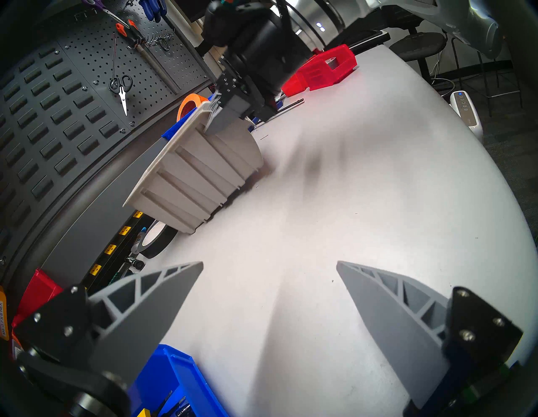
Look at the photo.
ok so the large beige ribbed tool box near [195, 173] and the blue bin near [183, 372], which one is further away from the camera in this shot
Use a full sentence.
Measured from the camera, the farther of the large beige ribbed tool box near [195, 173] and the blue bin near [183, 372] is the large beige ribbed tool box.
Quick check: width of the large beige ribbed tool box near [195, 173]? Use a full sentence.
The physical width of the large beige ribbed tool box near [195, 173] comes out to 128 mm.
